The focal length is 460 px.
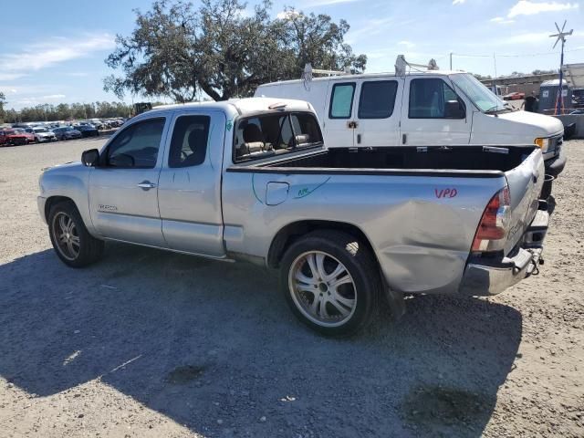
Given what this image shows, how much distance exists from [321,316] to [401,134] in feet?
15.5

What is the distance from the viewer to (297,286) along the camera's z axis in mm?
3844

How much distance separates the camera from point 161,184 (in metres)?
4.53

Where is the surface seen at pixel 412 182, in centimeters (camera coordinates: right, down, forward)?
(82, -24, 313)

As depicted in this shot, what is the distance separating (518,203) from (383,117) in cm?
493

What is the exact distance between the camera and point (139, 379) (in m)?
3.36

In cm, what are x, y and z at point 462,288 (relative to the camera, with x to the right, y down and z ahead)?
(114, 47, 311)

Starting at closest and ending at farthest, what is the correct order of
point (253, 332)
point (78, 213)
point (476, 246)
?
point (476, 246)
point (253, 332)
point (78, 213)

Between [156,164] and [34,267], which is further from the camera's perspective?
[34,267]

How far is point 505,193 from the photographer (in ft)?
9.70

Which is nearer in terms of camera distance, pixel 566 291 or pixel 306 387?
pixel 306 387

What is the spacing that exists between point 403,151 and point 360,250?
1.87 meters

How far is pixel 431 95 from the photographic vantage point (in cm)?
746

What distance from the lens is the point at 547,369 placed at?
3.17m

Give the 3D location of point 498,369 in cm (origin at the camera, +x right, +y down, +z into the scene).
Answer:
(143, 104, 321)

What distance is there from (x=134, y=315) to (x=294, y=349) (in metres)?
1.68

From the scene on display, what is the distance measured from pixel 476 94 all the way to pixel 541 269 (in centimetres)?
360

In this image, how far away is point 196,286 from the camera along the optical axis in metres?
4.93

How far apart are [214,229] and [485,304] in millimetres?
2532

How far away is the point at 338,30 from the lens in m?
43.2

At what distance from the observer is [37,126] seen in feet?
176

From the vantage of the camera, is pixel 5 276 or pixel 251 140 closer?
pixel 251 140

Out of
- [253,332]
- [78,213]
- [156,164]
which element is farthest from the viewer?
[78,213]
